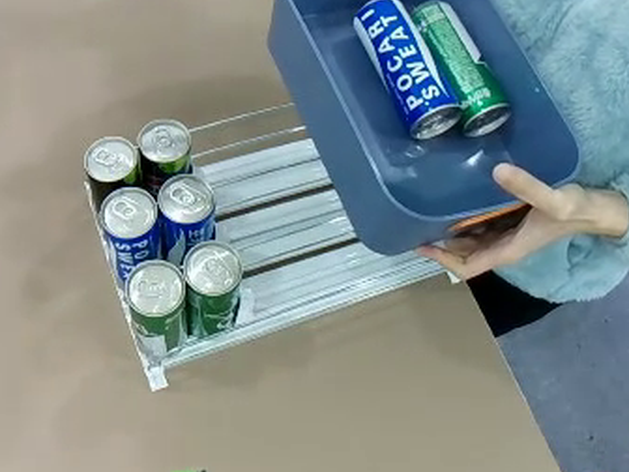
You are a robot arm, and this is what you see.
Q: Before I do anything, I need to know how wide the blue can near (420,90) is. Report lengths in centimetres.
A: 4.8 cm
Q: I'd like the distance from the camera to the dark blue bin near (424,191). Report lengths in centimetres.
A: 58.5 cm
